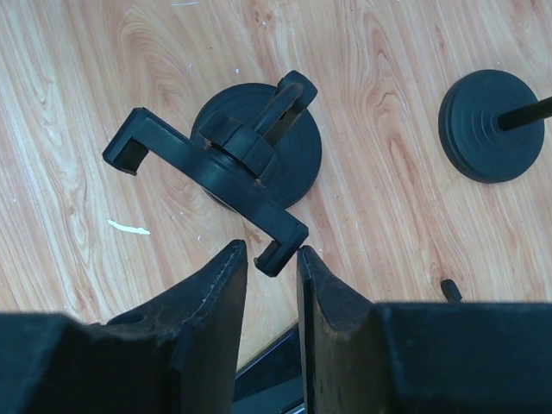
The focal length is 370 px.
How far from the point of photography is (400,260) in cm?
34.5

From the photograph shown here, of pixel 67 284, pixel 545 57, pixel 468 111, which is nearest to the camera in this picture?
pixel 67 284

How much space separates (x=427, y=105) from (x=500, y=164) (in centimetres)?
9.1

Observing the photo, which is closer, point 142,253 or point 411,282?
point 142,253

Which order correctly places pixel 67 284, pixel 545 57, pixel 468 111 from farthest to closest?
pixel 545 57, pixel 468 111, pixel 67 284

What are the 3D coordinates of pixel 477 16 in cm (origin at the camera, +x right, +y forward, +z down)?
(20.7, 37.0, -19.5)

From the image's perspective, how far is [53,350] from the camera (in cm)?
3.4

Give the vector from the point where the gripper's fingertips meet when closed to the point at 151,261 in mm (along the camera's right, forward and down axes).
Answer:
(-99, 155, 28)

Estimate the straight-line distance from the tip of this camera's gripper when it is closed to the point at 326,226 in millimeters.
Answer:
189

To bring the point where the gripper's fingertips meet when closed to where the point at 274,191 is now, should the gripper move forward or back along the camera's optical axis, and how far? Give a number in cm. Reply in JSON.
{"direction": "forward", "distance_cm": 16.1}

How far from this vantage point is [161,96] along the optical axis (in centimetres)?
31.0

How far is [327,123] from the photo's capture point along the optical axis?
33.6 centimetres

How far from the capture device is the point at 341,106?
33.9 cm

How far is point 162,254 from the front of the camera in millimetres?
306

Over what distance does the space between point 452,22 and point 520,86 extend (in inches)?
3.65

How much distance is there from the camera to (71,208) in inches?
11.62

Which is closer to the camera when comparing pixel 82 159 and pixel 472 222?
pixel 82 159

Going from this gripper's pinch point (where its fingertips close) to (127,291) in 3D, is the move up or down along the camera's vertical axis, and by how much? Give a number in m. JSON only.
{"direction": "down", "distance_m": 0.051}

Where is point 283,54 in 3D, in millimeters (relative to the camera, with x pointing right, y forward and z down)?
(7, 331, -137)

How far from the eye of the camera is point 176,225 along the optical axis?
309 mm

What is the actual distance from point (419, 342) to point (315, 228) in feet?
0.98

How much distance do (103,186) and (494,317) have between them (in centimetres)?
31.1

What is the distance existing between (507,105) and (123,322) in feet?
1.30

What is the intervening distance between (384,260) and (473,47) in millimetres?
235

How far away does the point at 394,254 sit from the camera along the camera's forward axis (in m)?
0.34

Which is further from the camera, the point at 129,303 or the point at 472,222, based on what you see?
the point at 472,222

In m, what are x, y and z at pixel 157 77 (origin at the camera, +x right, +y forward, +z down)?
(-0.099, 0.310, -0.109)
